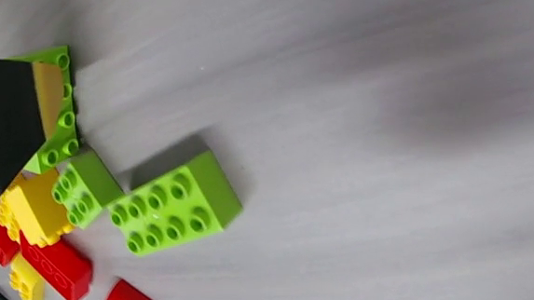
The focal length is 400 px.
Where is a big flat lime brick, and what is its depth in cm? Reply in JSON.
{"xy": [178, 212], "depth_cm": 17.0}
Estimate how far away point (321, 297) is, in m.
0.18
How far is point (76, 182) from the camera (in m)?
0.20
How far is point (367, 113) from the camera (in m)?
0.14
